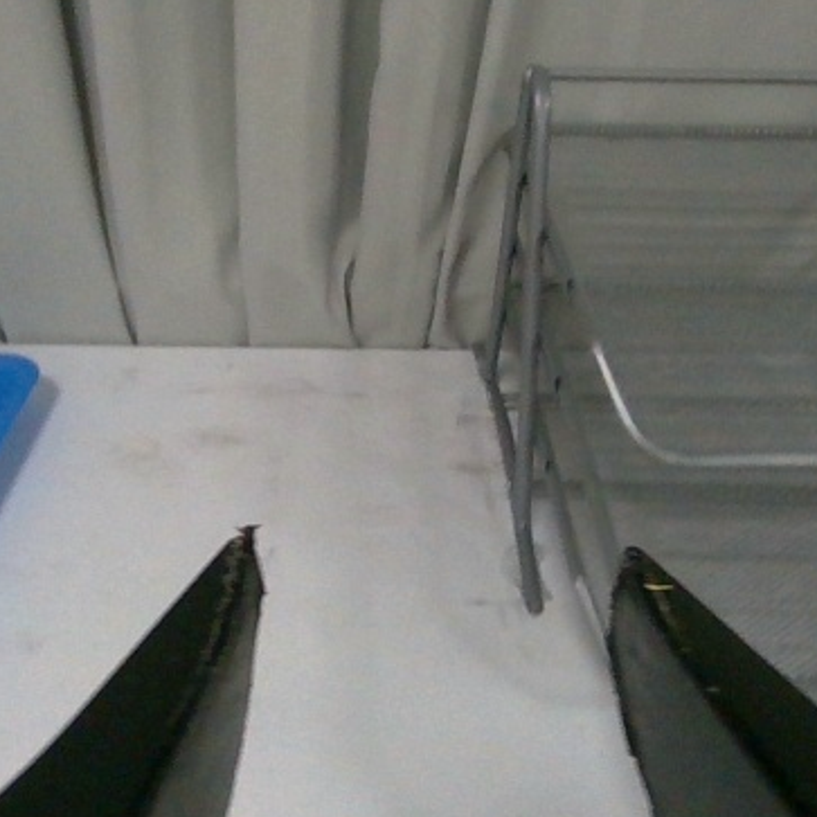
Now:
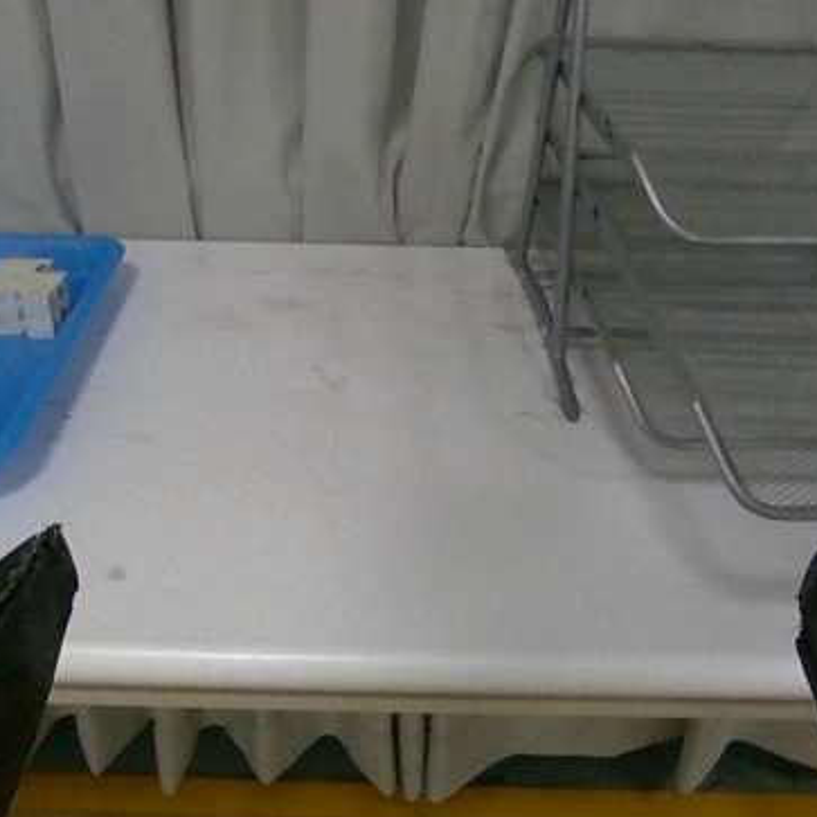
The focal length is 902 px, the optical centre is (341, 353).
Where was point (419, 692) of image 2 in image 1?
out of view
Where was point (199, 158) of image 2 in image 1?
[125, 262]
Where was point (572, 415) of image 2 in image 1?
[535, 605]
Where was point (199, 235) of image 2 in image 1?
[133, 338]
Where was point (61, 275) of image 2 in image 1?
out of view
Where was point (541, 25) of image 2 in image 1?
[506, 117]
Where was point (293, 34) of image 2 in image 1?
[223, 129]
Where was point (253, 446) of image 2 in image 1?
hidden
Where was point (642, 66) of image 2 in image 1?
[623, 168]
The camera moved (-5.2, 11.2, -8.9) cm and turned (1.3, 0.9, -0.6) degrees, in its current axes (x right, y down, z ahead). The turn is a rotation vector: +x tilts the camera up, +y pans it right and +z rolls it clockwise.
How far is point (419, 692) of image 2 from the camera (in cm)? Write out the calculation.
Match in image 1: out of view, so can't triangulate
Depth by eye ≈ 41.0 cm
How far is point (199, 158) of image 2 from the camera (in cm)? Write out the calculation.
Match in image 1: (125, 262)
Lens distortion: small
Corrected for the turn = (125, 262) rotated by (-1.3, -0.9, 0.6) degrees = (111, 280)
Disparity in y = 280 − 158 = 122 px
Pixels from centre = 280 − 353 = -73 px
Depth = (focal length × move down − pixels from centre × move ahead) / disparity = (902 × 11.2 − (-73) × (-8.9)) / 122 = (10102.4 − 649.7) / 122 = 9452.7 / 122 = 77.5 cm
